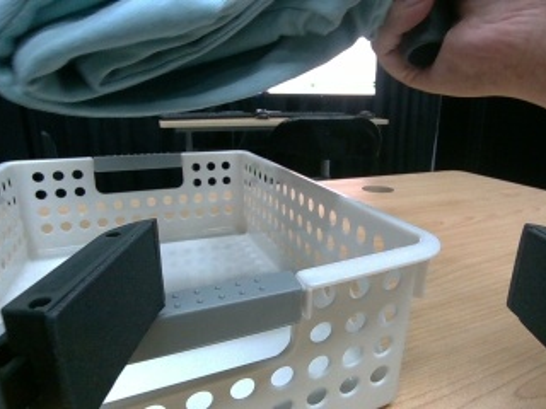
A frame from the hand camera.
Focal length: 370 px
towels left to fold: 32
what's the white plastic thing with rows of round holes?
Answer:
a basket
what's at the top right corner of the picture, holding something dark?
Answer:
a person's hand
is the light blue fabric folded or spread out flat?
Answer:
it's folded up in layers.
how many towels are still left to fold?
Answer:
there are 32 towels left to fold.
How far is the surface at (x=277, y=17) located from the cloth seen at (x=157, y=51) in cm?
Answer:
4.8 centimetres
